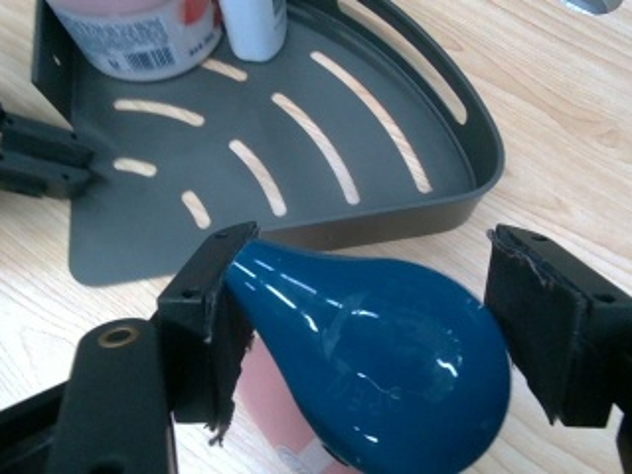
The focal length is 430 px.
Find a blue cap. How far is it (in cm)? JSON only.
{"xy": [253, 26], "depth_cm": 24.3}
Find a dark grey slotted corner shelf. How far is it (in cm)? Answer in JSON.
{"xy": [348, 198], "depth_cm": 23.6}
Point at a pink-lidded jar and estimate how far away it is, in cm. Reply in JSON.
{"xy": [131, 32], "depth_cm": 22.2}
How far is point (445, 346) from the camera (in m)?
0.075
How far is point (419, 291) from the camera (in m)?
0.081
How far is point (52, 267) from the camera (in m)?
0.221
